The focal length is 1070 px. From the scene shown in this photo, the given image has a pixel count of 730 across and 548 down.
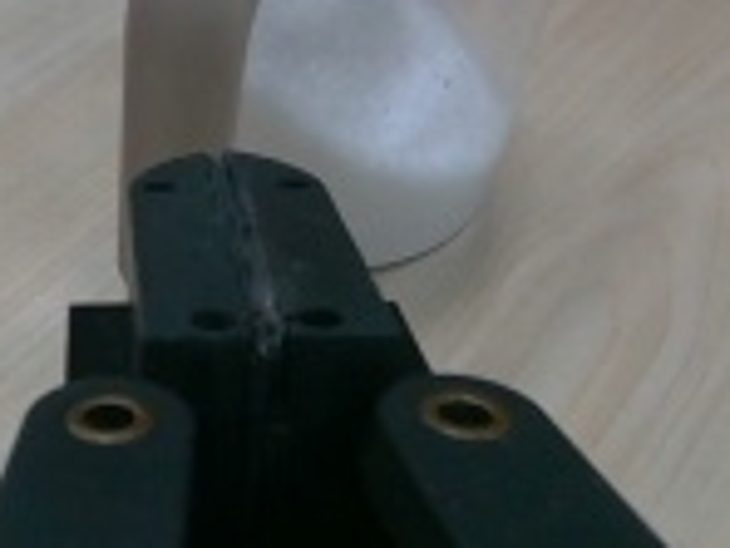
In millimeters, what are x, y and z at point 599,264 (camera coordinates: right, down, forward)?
(45, -3, 231)

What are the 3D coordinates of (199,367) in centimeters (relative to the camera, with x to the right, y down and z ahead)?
(-1.3, 0.7, 8.1)

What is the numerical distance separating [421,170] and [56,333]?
75mm

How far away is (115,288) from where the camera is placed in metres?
0.21

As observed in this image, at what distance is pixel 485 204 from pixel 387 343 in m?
0.16

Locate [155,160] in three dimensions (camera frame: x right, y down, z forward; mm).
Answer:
(-31, -17, 154)

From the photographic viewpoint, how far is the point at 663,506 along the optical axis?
0.648 ft

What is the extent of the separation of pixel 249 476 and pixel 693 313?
0.526 feet

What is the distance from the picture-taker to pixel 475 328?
21.5 cm

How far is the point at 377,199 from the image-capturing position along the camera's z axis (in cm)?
20.5

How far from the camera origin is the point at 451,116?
0.20m

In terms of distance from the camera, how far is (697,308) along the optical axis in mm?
228

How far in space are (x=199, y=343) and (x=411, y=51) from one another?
10.8 centimetres

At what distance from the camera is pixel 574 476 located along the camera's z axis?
0.235 feet

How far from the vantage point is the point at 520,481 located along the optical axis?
7.1 cm

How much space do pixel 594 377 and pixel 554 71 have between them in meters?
0.09

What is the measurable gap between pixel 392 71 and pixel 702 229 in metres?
0.09

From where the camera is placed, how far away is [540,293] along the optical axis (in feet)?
0.73
